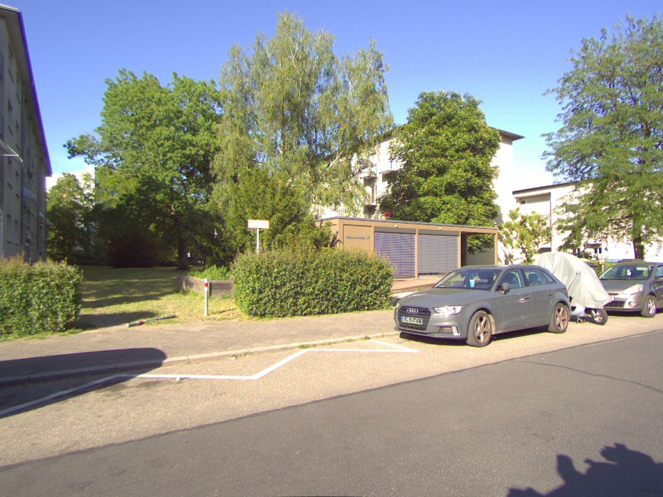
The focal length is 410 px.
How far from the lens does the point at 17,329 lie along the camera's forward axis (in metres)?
7.52

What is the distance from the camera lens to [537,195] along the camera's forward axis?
229 ft

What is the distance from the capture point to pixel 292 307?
10.6m

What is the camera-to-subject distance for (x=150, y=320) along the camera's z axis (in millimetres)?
8941

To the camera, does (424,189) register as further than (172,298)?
Yes

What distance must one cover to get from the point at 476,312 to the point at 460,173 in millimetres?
22279

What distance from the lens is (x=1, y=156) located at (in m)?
18.1

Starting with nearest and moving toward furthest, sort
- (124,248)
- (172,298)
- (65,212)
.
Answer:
(172,298) → (124,248) → (65,212)

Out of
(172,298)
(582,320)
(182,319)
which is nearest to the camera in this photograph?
(182,319)

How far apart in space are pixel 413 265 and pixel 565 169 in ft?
73.2

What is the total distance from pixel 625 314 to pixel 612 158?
67.9 ft

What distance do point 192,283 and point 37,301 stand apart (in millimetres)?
6628

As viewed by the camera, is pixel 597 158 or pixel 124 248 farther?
pixel 124 248

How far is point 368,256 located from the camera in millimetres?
12197

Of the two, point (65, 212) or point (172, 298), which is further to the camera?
point (65, 212)

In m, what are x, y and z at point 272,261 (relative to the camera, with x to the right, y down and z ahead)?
(-1.49, 0.32, 10.28)

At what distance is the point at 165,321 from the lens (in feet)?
29.2

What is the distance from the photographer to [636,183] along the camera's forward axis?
25563 mm

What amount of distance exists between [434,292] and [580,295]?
4.91 metres

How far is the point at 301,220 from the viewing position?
17.2 meters

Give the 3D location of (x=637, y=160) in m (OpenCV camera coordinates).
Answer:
(22.45, -6.24, 30.39)

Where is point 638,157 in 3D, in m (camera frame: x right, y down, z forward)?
(22.35, -6.35, 30.14)

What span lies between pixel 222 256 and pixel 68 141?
26.0m
